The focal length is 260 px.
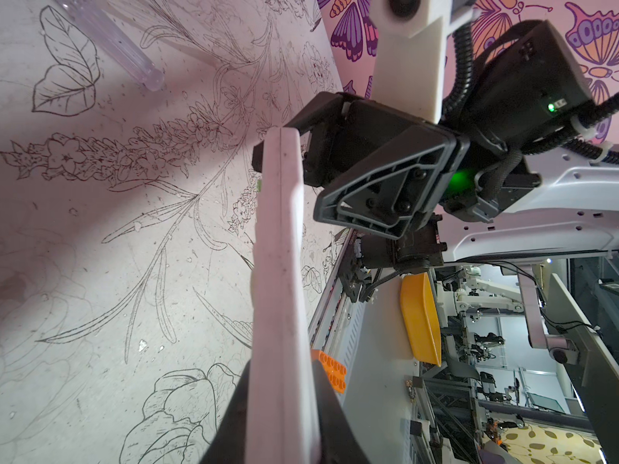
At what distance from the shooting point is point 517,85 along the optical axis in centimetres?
18.6

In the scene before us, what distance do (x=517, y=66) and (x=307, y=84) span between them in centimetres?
33.3

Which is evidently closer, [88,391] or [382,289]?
[88,391]

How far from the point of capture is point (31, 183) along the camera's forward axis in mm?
124

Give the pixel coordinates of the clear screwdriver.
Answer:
(118,43)

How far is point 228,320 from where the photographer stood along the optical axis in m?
0.231

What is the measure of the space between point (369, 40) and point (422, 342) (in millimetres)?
743

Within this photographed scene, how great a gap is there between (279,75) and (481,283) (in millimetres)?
1272

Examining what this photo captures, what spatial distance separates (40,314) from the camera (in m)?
0.121

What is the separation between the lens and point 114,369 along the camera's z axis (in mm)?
147

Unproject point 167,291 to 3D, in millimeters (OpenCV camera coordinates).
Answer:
(-105, 41, 183)

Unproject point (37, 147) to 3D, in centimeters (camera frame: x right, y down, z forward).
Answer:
(-15.0, -4.4, 12.8)

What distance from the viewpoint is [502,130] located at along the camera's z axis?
7.96 inches

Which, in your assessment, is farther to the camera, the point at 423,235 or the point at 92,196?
the point at 423,235

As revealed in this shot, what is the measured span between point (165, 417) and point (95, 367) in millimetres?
61

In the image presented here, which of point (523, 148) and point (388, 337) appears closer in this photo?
point (523, 148)

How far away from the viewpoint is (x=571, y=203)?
0.957 ft

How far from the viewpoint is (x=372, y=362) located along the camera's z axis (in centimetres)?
52.4
